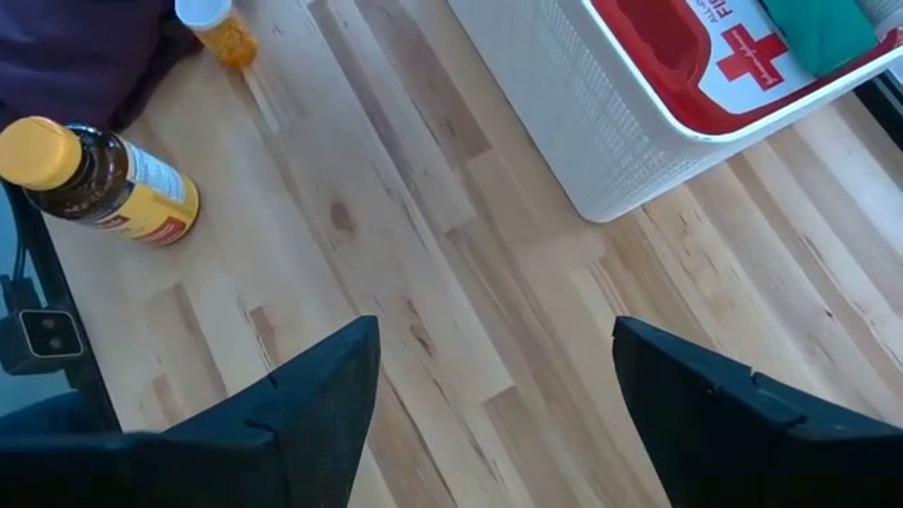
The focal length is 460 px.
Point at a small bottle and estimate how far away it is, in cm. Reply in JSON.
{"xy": [92, 178], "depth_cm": 32.1}
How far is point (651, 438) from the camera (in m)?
0.09
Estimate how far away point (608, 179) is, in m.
0.31
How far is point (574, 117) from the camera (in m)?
0.30
